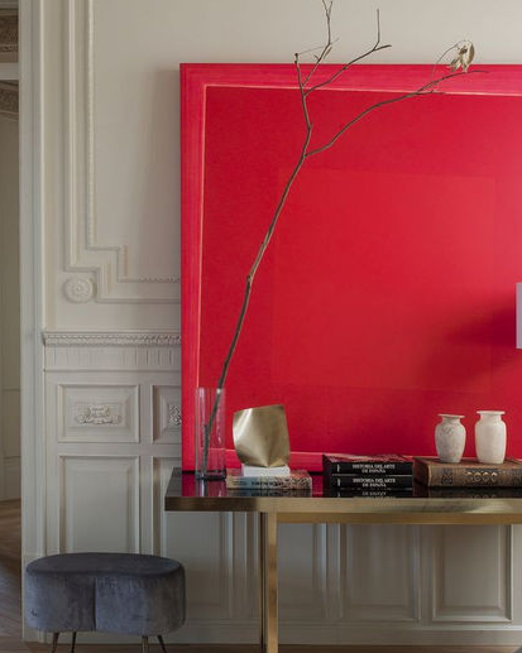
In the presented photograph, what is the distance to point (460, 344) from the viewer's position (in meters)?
3.87

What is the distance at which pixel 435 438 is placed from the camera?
145 inches

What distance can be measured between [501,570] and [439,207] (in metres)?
1.46

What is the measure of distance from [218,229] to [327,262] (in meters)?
0.45

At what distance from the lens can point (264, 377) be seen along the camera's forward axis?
3.84 metres

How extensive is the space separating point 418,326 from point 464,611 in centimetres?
115

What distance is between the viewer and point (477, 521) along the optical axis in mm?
3284

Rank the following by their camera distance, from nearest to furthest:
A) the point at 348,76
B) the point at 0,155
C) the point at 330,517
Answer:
the point at 330,517 → the point at 348,76 → the point at 0,155

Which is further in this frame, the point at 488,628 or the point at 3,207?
the point at 3,207

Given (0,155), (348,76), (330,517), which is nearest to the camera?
(330,517)

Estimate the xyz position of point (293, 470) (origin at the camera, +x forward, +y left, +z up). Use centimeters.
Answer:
(368, -12, -53)

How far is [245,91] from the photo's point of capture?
385 cm

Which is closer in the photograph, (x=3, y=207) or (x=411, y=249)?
(x=411, y=249)

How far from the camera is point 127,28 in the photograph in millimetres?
3894

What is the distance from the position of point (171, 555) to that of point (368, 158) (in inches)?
68.7

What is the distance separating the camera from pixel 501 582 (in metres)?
3.97

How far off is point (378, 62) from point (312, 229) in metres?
0.72

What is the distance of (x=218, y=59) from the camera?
12.8 feet

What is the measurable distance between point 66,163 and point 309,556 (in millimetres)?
1835

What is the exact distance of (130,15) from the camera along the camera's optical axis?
3.89 metres

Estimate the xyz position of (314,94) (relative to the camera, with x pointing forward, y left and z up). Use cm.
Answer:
(387, -21, 91)

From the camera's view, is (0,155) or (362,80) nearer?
(362,80)

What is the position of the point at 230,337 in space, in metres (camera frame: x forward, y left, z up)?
(3.83, 0.12, -0.04)
